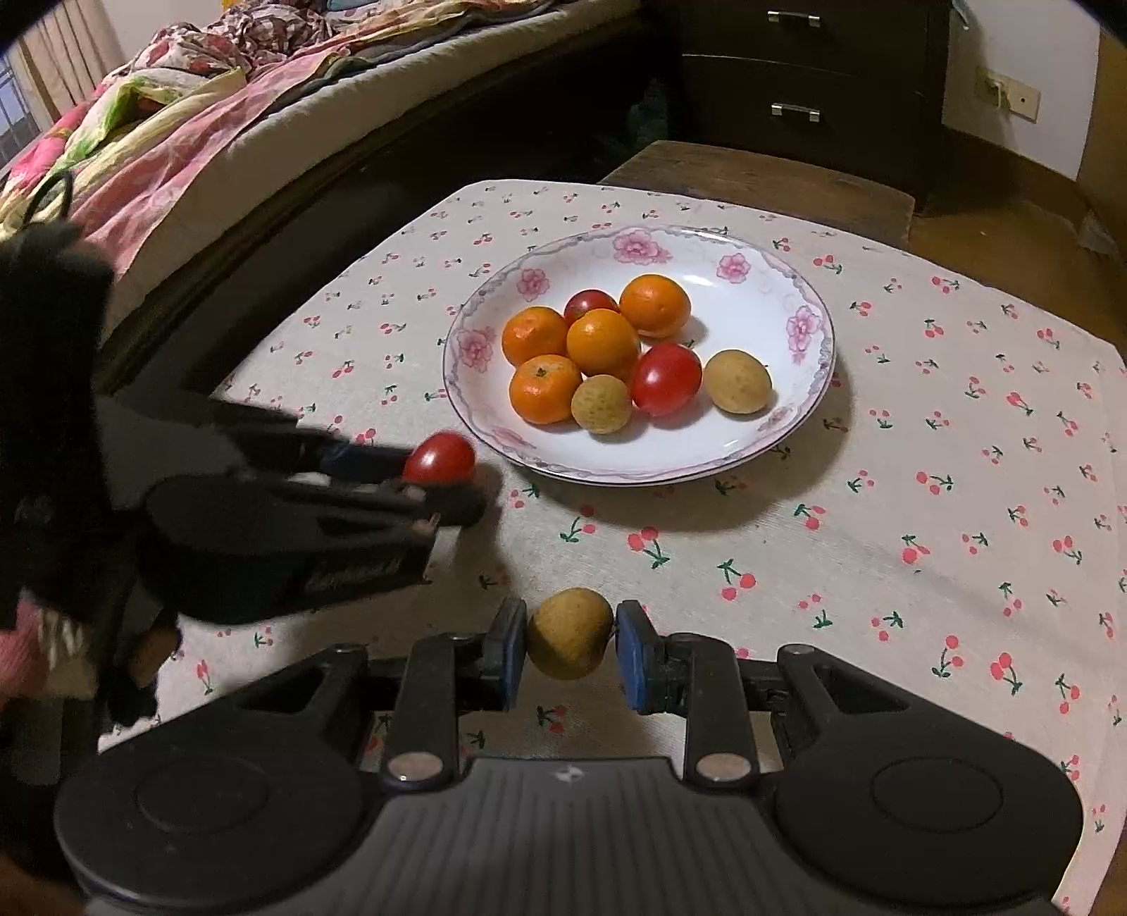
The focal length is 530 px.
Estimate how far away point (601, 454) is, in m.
0.228
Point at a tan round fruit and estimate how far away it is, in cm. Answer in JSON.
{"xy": [569, 631], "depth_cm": 13.5}
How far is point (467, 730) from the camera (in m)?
0.180
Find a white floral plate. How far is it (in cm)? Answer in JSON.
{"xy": [753, 304], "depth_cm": 25.8}
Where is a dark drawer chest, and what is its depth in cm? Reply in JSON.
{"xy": [835, 84], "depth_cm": 63.4}
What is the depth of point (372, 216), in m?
0.429
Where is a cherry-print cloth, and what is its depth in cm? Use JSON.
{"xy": [933, 533], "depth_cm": 18.4}
